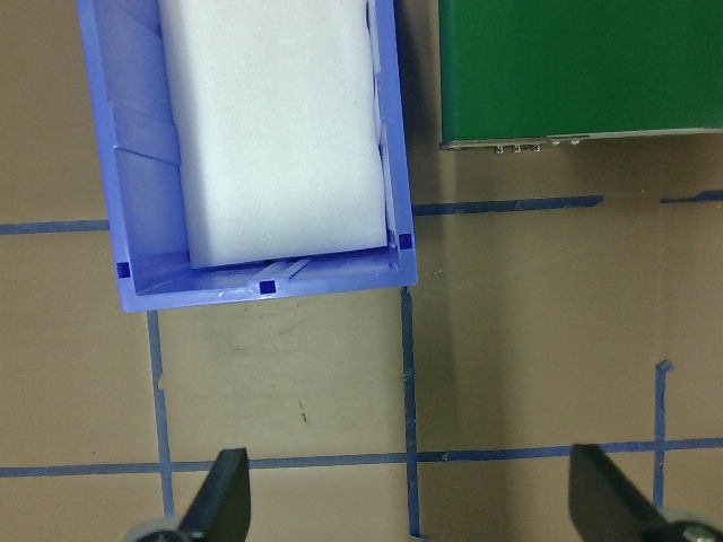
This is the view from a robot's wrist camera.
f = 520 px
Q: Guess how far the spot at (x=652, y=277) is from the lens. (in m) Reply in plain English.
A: The camera is 0.480 m from the spot at (x=652, y=277).
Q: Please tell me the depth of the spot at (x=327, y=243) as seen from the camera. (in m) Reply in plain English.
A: About 0.449 m from the camera.
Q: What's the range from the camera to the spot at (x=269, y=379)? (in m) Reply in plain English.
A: It's 0.500 m away.
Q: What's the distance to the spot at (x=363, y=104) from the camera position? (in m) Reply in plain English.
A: That's 0.433 m.
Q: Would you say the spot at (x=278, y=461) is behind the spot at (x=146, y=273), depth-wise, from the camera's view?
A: Yes
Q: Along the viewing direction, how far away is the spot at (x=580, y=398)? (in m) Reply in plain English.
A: It's roughly 0.495 m from the lens.
